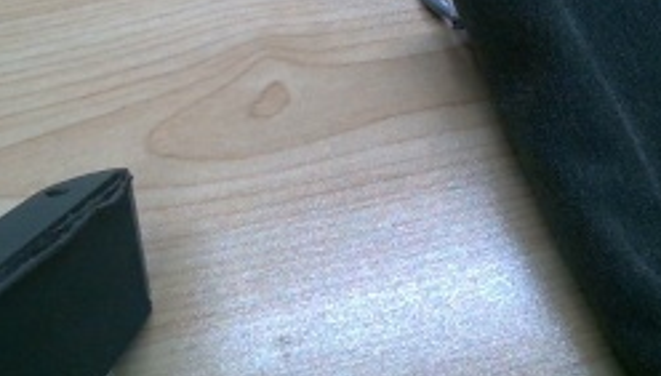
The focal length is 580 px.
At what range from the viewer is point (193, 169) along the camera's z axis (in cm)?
10.9

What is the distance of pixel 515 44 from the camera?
0.302ft

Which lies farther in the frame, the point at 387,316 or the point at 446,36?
the point at 446,36

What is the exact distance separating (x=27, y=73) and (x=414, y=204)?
0.080 m

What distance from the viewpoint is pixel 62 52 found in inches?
4.80

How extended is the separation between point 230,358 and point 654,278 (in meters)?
0.066

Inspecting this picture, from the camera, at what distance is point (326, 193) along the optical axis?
0.105m

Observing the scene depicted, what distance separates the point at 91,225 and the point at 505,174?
6.9cm

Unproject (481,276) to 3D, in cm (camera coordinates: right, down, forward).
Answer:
(2.6, 1.5, 9.7)

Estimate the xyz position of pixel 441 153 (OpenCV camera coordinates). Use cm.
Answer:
(2.1, -0.6, 10.7)

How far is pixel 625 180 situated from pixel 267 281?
60 mm

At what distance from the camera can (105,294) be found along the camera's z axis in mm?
77

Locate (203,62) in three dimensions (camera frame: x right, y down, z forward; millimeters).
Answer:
(-25, -25, 119)

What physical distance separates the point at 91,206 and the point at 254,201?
0.033 m

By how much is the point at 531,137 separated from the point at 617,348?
36 mm

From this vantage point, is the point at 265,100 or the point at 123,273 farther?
the point at 265,100

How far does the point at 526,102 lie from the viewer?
9.1cm

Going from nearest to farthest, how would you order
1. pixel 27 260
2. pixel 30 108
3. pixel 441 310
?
1. pixel 27 260
2. pixel 441 310
3. pixel 30 108

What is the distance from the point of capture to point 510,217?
101 mm

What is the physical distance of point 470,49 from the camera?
11.6 cm

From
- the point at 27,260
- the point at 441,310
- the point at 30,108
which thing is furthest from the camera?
the point at 30,108

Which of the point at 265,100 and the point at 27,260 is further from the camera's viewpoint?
the point at 265,100

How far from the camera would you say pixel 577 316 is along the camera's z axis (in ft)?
0.304
